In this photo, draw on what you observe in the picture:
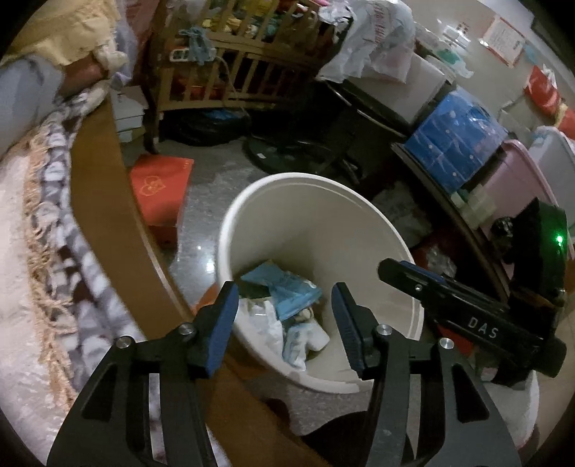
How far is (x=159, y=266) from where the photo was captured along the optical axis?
153 mm

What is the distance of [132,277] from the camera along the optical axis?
13.5cm

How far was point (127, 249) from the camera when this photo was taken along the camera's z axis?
0.145 metres

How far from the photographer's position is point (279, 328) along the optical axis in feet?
1.037

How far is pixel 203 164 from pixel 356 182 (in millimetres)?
816

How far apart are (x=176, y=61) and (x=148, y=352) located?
33.35 inches

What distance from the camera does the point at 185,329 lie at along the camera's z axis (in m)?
0.075

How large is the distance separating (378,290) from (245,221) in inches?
9.14

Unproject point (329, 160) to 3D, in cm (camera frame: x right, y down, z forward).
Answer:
(24.5, -40.1, 114.6)

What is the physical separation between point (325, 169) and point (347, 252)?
868 mm

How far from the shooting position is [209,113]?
33.30 inches

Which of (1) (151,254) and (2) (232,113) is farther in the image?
(2) (232,113)

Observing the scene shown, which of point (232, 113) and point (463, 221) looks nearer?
point (463, 221)

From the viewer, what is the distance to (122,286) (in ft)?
0.416

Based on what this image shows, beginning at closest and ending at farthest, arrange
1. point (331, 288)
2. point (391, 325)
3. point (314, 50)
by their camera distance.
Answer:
1. point (391, 325)
2. point (331, 288)
3. point (314, 50)

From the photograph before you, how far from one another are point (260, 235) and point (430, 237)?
848mm

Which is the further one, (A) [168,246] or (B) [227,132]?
(B) [227,132]

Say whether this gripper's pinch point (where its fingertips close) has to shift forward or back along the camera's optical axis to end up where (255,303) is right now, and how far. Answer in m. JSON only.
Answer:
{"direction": "forward", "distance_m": 0.186}

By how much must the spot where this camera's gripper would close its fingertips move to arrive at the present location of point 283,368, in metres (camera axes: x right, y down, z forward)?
(-0.001, 0.064, 0.012)

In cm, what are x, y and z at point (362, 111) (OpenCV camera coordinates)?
(33.2, -52.2, 79.3)

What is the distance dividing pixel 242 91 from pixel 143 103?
453 mm

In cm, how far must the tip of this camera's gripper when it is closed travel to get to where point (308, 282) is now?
28.8

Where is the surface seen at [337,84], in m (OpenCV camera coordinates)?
(0.234, -0.654, 0.786)

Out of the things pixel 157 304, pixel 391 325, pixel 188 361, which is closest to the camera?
pixel 188 361

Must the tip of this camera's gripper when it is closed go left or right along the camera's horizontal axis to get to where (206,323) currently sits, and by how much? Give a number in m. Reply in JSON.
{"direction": "left", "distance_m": 0.032}

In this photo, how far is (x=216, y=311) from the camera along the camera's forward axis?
89 millimetres

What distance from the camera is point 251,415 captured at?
0.370ft
